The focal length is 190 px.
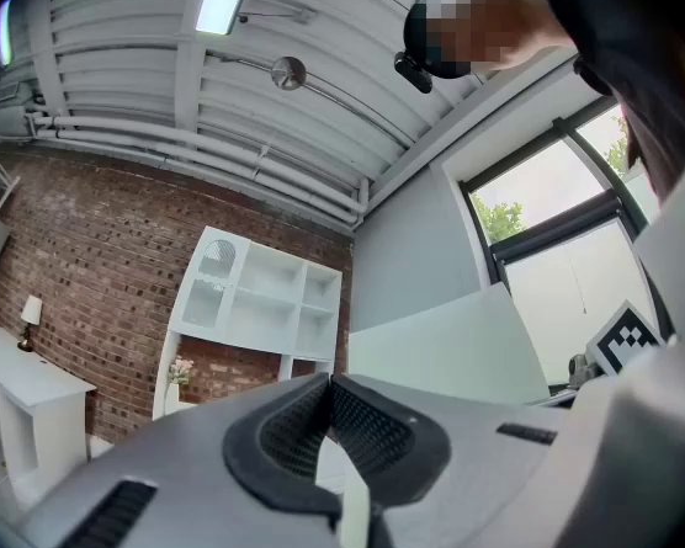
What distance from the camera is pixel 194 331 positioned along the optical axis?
78.0 centimetres

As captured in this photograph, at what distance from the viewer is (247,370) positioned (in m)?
1.111

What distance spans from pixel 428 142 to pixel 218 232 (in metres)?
1.755

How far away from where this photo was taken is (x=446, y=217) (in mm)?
1219

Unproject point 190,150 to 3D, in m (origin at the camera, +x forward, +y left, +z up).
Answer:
(1.106, 1.229, 1.044)

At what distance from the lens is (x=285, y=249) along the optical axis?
5.440ft

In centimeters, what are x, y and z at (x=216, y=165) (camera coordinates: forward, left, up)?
(124.0, 102.9, 92.0)

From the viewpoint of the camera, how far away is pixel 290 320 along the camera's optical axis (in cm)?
118.8

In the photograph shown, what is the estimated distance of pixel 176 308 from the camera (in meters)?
0.766

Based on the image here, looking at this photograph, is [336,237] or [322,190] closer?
[322,190]

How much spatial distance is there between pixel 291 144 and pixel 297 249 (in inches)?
41.13

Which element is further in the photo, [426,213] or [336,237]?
[336,237]

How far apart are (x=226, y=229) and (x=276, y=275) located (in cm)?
60.5

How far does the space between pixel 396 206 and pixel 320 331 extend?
1.357 m

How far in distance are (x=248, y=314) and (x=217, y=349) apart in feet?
1.071

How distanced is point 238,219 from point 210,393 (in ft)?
4.618

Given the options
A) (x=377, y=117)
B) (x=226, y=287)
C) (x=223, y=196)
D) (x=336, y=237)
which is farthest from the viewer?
(x=336, y=237)

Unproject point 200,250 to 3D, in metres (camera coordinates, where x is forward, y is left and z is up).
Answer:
(0.933, 0.842, 0.151)

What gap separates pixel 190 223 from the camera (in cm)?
123.6

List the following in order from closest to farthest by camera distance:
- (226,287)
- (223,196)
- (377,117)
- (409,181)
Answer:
(226,287) → (377,117) → (223,196) → (409,181)

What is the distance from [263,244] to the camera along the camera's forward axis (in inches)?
61.16

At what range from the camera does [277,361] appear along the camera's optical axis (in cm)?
124.8

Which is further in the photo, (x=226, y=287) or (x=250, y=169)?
(x=250, y=169)
